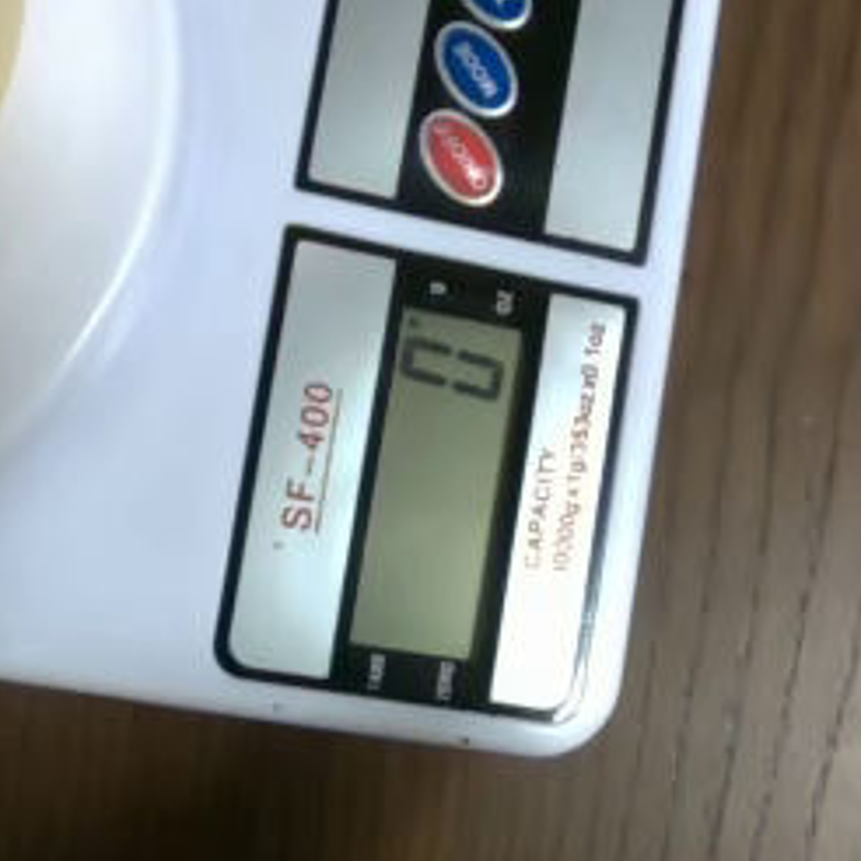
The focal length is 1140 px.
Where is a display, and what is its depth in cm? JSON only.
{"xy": [453, 383], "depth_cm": 17.5}
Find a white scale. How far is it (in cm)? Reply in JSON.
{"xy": [197, 449], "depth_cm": 16.7}
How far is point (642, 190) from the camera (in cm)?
18.3
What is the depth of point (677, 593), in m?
0.194
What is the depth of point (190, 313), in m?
0.168
